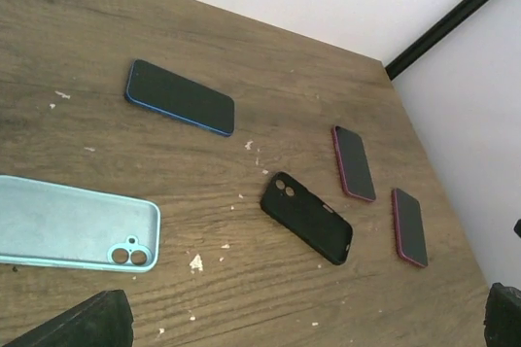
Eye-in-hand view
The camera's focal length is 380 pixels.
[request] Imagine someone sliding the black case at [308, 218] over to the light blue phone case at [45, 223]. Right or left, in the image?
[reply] left
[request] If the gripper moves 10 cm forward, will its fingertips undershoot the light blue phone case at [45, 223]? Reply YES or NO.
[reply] YES.
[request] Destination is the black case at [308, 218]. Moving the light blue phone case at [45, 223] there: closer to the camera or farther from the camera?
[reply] farther
